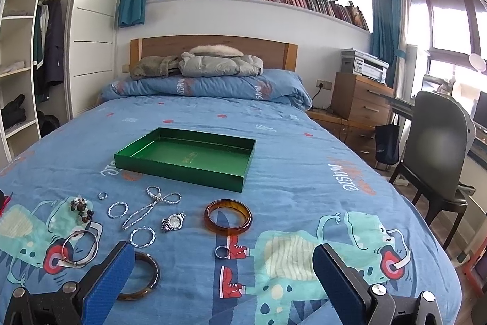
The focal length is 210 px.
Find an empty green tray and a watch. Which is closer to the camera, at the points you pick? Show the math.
Empty green tray: at (178, 168), depth ≈ 40.7 cm
Watch: at (173, 221), depth ≈ 32.2 cm
Compare the depths: 32.2 < 40.7
Closer to the camera: watch
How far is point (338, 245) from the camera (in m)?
0.29
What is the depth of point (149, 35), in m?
1.58
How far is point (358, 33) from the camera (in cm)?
142.4
